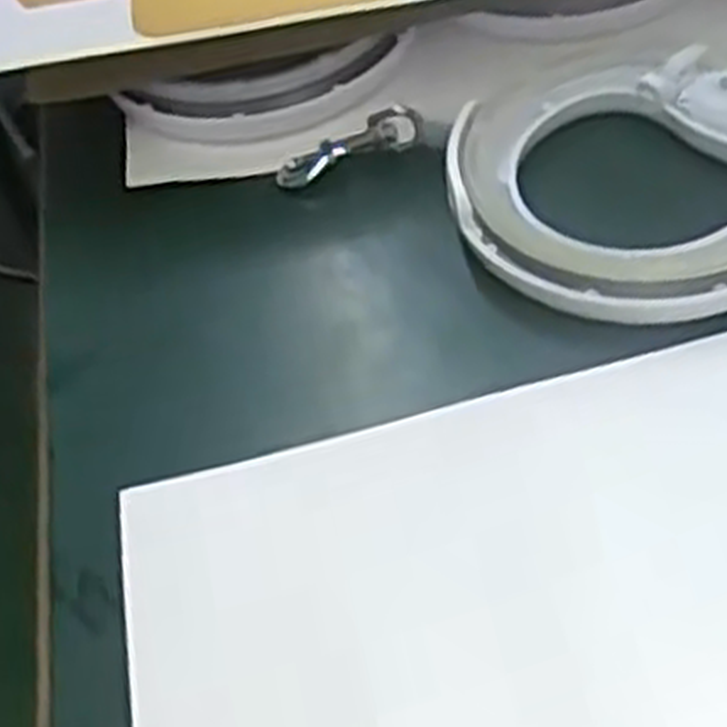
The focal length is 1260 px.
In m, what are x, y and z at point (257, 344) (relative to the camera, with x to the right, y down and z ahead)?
(-0.035, -0.007, 0.427)

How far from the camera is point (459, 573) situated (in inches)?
16.15

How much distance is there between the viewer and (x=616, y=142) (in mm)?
457

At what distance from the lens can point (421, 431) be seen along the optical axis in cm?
38.8

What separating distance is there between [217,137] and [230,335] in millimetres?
93

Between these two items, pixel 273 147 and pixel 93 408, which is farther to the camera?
pixel 273 147

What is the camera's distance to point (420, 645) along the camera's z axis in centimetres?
41.7

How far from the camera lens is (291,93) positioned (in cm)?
47.6

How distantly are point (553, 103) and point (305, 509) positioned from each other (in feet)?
0.56

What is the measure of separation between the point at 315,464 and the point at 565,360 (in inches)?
3.25

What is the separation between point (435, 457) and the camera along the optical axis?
1.288ft

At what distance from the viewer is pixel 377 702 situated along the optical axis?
42.1 cm

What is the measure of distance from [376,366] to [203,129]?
13.6 centimetres

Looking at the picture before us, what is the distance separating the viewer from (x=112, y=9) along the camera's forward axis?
0.46 m

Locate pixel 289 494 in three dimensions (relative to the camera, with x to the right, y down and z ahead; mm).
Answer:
(-22, 40, 394)

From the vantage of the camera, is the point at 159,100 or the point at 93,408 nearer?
the point at 93,408

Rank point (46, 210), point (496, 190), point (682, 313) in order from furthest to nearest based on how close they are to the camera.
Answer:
1. point (46, 210)
2. point (496, 190)
3. point (682, 313)

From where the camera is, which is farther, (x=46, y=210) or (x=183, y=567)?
(x=46, y=210)

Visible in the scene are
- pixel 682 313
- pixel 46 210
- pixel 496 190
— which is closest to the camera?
pixel 682 313

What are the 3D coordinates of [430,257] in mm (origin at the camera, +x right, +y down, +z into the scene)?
(23, -36, 430)

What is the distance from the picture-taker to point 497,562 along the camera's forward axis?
40.9 cm

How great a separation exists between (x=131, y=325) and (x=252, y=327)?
4.6cm

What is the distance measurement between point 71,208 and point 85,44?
0.226 ft
